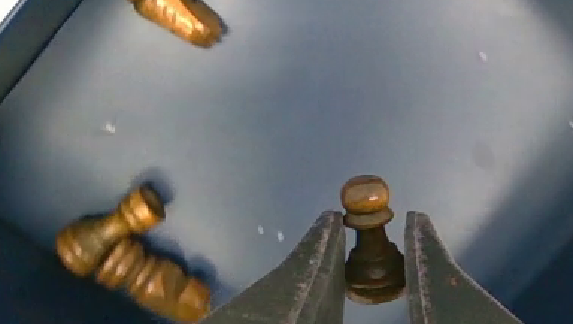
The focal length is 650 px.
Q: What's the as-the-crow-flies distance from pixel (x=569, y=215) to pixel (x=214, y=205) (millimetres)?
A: Approximately 130 mm.
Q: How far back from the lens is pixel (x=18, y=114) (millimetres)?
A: Maybe 221 mm.
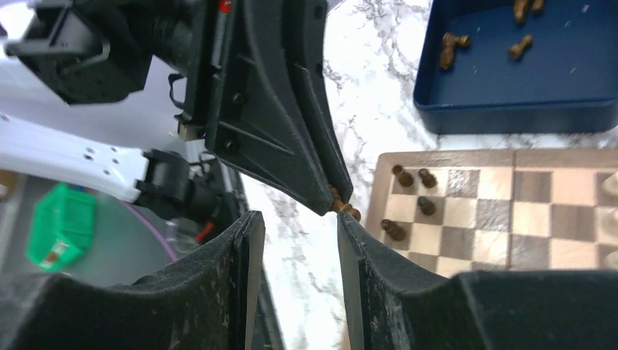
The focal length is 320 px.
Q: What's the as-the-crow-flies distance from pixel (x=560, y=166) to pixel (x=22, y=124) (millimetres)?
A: Approximately 561 mm.
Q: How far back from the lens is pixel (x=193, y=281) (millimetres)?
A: Maybe 68 mm.
